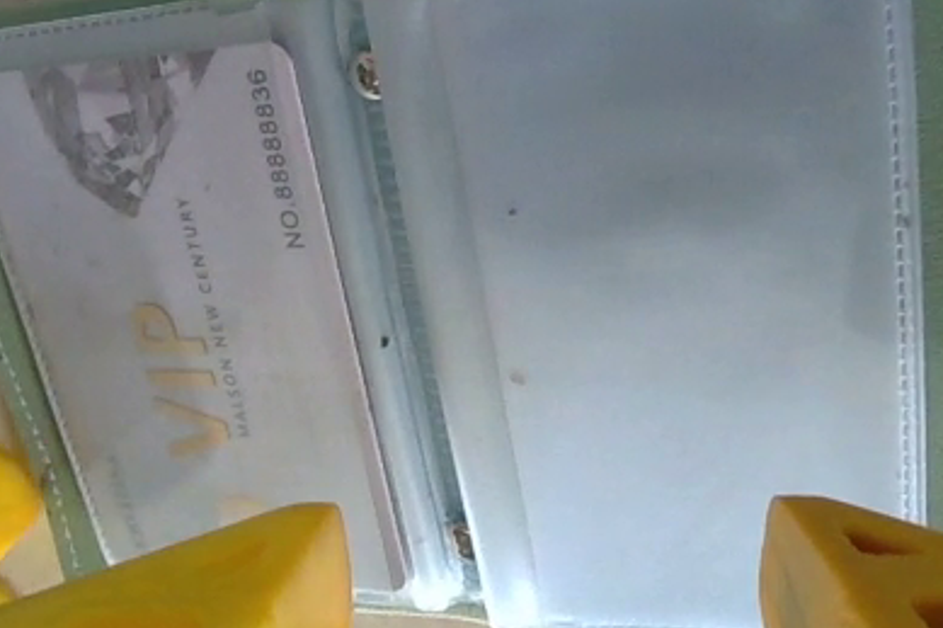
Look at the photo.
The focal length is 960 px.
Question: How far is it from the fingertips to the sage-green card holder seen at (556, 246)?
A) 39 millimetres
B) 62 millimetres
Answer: A) 39 millimetres

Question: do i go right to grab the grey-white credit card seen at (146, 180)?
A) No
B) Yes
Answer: A) No

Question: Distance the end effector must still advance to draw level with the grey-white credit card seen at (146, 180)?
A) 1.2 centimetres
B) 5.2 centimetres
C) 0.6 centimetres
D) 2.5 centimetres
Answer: B) 5.2 centimetres

